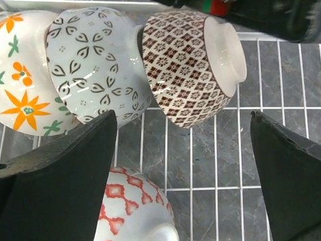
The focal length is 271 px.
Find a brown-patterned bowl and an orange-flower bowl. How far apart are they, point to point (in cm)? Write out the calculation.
Brown-patterned bowl: at (193, 64), depth ≈ 21.1 cm
Orange-flower bowl: at (6, 70), depth ≈ 19.7 cm
Difference in the image plane ≈ 13.8 cm
Depth difference = 21.1 - 19.7 = 1.4 cm
Total distance = √(difference in the image plane² + depth difference²) = √(13.8² + 1.4²) = 13.9 cm
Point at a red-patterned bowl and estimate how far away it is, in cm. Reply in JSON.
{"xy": [134, 212], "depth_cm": 19.2}
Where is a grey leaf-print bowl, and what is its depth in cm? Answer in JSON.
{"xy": [93, 64], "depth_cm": 19.9}
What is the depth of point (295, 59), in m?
0.372
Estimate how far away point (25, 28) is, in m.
0.206
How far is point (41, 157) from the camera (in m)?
0.085
